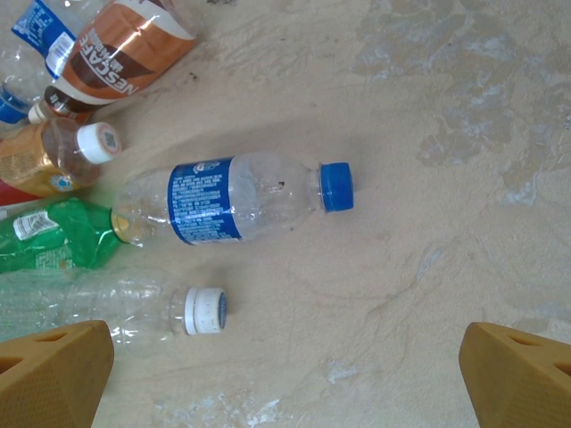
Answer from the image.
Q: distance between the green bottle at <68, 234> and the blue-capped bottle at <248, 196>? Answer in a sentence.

Measured point to point, the green bottle at <68, 234> and the blue-capped bottle at <248, 196> are 6.3 inches apart.

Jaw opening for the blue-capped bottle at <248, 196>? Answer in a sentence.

The blue-capped bottle at <248, 196> is roughly 2.0 inches across.

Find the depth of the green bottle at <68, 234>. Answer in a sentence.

The distance between the lens and the green bottle at <68, 234> is 10.7 inches.

